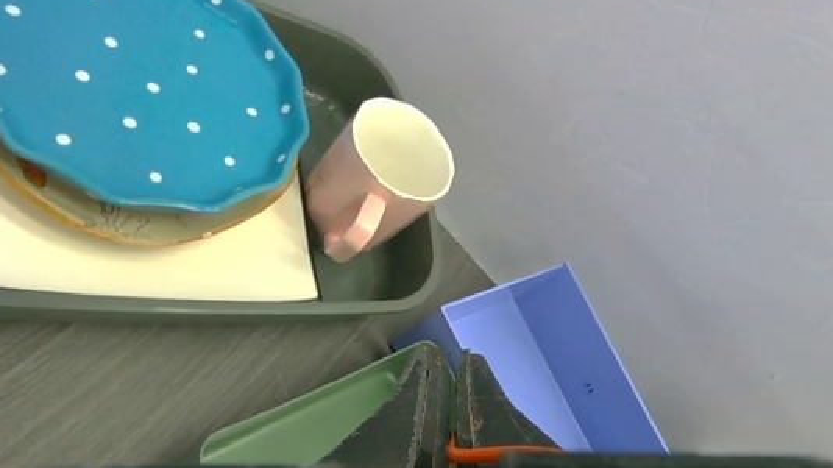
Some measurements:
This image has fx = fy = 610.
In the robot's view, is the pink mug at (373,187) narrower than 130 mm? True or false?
True.
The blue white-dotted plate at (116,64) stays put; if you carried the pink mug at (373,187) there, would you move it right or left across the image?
Left.
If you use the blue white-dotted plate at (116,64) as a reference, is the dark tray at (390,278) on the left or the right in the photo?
Right.
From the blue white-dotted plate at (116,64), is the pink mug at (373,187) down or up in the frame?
Down.
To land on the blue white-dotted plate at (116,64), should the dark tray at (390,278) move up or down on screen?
Up.
